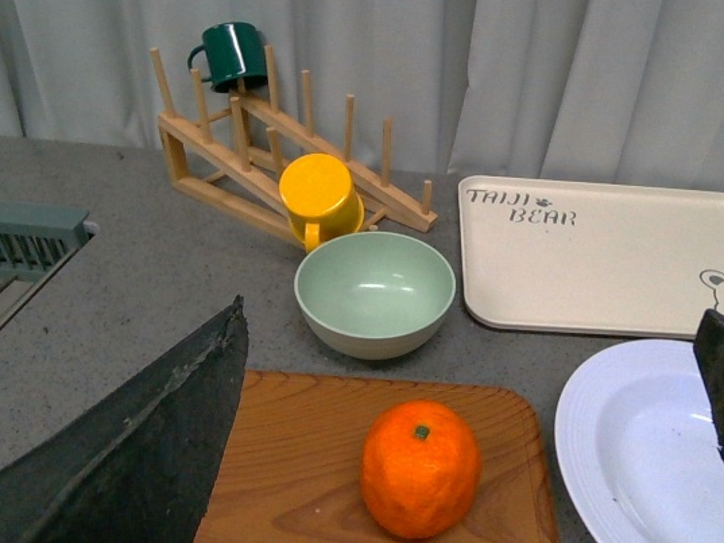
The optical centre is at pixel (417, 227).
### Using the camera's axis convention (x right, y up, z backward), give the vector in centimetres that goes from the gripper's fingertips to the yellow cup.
-9.5, 3.9, -38.7

